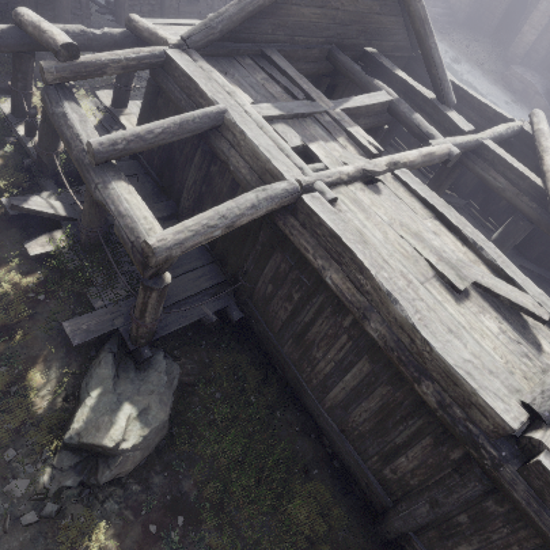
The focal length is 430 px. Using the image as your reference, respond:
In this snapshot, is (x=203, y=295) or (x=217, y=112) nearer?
(x=217, y=112)

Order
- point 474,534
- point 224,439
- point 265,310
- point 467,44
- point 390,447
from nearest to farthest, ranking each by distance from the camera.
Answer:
point 474,534 → point 390,447 → point 224,439 → point 265,310 → point 467,44

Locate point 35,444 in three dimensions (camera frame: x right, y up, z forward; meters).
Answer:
(-3.57, -2.53, 7.03)

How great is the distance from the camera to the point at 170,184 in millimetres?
10159

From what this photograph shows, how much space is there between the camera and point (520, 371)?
5.96 meters

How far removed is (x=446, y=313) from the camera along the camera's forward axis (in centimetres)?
626

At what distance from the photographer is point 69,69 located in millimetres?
7925

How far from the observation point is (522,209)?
10.3 meters

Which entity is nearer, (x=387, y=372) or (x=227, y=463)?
(x=387, y=372)

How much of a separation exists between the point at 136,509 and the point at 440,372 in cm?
489

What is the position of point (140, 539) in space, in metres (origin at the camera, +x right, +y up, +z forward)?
(-1.89, -3.76, 6.65)

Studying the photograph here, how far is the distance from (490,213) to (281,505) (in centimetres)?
1110

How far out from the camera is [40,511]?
655 centimetres

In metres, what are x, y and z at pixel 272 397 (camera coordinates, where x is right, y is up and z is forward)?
(-0.02, -2.27, 8.37)

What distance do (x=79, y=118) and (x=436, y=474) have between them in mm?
8203

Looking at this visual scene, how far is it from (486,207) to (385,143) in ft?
13.4

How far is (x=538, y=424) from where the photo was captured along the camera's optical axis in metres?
5.37

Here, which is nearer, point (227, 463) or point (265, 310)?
point (227, 463)

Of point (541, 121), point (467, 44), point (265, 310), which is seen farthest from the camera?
point (467, 44)

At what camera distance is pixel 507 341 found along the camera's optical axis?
6.25 metres

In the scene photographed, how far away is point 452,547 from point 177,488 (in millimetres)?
4215

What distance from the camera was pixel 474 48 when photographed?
1205 inches

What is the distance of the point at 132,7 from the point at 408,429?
16775mm
